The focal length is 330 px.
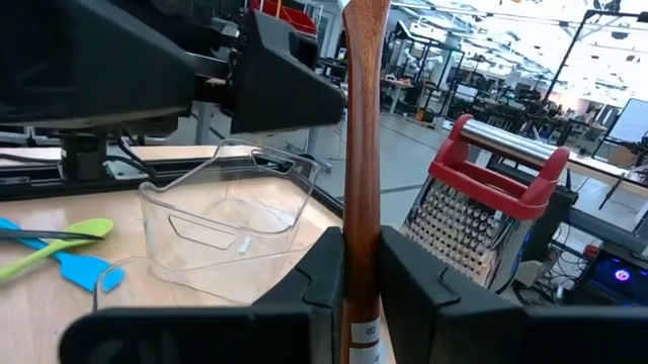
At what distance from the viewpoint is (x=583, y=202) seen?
6.598 ft

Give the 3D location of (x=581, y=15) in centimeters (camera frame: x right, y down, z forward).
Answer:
(305.3, -197.9, 384.3)

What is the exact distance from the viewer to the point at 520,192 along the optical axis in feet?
1.057

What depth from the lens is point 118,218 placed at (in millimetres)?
451

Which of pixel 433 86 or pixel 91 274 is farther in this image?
pixel 433 86

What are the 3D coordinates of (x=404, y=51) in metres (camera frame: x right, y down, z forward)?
(1.230, -2.028, 5.042)

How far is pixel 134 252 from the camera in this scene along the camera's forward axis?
1.319 feet

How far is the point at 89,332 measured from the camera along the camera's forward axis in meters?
0.035

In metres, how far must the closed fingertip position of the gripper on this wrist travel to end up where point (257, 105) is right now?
0.074

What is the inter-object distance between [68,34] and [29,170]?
0.510 m

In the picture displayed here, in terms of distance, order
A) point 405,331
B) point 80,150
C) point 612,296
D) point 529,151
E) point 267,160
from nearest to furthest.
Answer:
1. point 405,331
2. point 529,151
3. point 80,150
4. point 267,160
5. point 612,296

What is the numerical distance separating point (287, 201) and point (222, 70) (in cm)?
47.4

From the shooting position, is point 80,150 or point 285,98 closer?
point 285,98

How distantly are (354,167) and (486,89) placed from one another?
5137mm

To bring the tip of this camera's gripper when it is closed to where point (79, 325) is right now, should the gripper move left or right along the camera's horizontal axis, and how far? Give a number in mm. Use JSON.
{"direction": "left", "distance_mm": 37}

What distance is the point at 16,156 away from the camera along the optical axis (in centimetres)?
50.5

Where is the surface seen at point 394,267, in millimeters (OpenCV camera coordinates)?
(17, 21, 81)

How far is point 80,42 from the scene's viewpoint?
95 mm

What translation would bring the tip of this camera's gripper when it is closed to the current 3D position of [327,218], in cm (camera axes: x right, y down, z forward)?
(-0.6, 5.0, 49.5)

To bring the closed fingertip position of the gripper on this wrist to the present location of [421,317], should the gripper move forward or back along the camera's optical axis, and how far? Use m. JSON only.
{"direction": "back", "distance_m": 0.044}

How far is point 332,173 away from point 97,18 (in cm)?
300.5

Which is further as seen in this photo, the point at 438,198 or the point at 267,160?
the point at 267,160

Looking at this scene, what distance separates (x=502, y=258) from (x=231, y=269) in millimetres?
306

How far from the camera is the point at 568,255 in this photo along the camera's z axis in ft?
6.786

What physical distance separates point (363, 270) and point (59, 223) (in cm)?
47.5

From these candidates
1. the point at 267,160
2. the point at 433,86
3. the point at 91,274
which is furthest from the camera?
the point at 433,86

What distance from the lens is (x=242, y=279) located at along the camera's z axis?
0.407 metres
